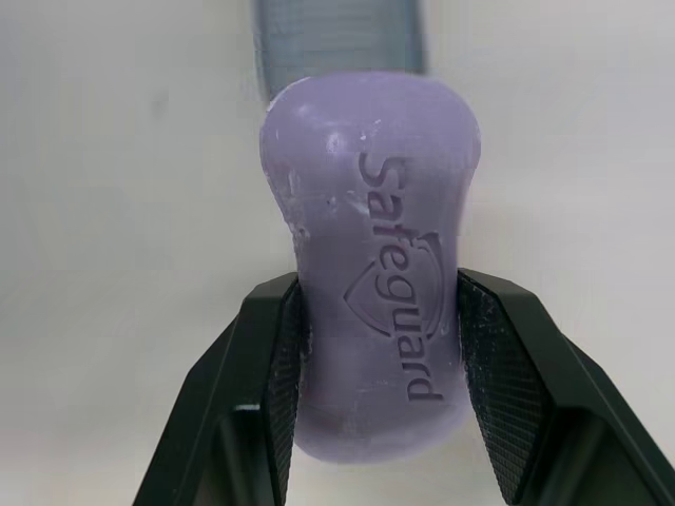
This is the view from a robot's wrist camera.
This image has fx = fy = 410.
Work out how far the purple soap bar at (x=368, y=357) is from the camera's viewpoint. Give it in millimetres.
About 85 mm.

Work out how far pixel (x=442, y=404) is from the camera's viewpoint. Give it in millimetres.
About 88 mm.

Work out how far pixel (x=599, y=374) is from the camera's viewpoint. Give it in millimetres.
About 62 mm.

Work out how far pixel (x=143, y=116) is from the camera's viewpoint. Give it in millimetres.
About 139 mm.

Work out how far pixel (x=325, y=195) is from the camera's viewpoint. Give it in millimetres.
About 81 mm.

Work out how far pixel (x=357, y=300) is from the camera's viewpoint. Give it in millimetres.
About 83 mm.

